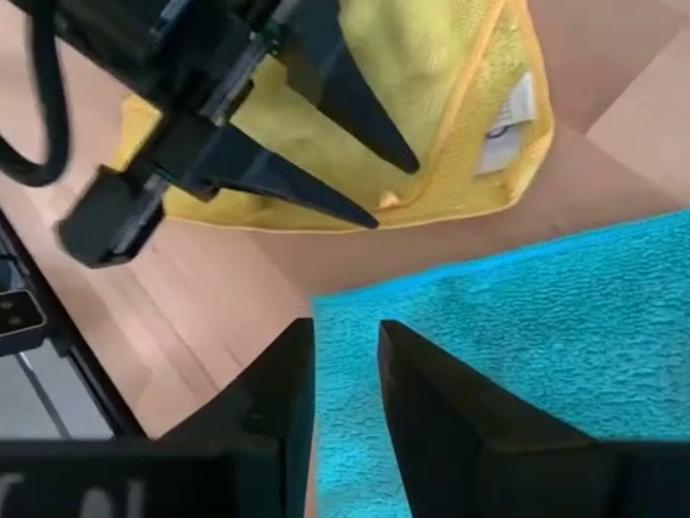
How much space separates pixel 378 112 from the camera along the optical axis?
18.8 centimetres

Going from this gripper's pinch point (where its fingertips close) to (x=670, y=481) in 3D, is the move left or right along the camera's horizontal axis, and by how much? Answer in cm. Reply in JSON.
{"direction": "right", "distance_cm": 2.3}

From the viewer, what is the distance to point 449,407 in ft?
0.226

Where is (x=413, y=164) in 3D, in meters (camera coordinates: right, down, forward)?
(0.028, -0.039, 0.198)

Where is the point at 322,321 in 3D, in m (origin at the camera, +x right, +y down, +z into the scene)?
(-0.012, 0.032, 0.243)

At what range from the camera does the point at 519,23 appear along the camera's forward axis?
0.621ft

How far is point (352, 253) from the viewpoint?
9.45 inches

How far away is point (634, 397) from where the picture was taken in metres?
0.184

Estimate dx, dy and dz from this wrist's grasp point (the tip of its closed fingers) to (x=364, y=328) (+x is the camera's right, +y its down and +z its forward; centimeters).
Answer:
(0.6, 1.6, 12.4)

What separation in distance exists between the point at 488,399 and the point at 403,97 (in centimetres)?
17.3

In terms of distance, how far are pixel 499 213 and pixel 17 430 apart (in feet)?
8.676

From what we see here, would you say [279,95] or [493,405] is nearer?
[493,405]

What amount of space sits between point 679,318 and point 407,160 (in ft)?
0.373

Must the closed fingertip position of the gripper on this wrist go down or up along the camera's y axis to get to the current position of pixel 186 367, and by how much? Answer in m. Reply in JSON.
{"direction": "down", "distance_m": 0.055}

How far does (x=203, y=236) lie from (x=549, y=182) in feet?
0.647

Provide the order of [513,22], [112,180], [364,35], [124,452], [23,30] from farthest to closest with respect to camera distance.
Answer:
[23,30]
[364,35]
[513,22]
[112,180]
[124,452]

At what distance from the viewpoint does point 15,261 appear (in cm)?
40.9

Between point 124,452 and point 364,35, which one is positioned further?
point 364,35

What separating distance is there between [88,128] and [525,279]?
0.320 metres

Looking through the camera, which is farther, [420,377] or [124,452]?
[420,377]

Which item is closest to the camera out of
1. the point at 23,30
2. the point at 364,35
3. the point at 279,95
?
the point at 364,35

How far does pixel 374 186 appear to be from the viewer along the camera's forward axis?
223 mm

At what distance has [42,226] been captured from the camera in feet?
1.274

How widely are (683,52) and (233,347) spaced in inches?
9.95

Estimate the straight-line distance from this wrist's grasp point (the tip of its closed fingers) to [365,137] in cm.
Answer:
11.0

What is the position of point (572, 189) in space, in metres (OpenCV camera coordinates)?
(0.088, -0.027, 0.189)

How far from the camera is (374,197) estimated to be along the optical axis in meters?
0.222
